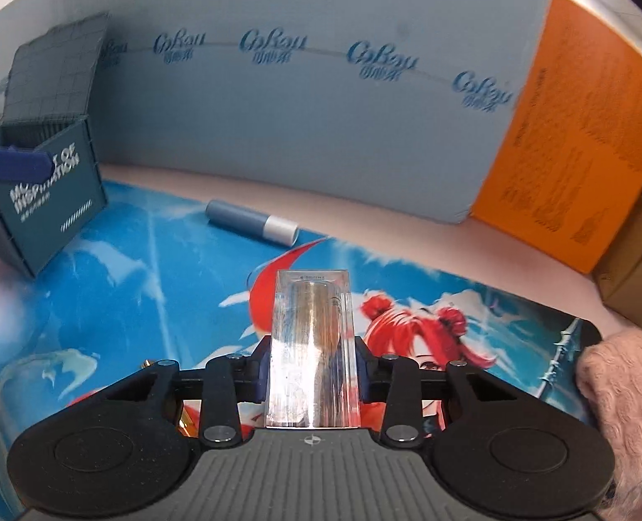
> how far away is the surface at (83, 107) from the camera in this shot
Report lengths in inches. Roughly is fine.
7 inches.
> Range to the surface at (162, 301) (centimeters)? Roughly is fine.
18 centimeters or so.
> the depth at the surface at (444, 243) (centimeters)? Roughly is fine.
It's about 27 centimeters away.
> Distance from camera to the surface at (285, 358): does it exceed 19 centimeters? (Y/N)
N.
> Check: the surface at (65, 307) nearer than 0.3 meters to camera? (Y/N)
Y.
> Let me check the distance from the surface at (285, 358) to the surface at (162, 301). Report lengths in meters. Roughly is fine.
Just about 0.11 meters.
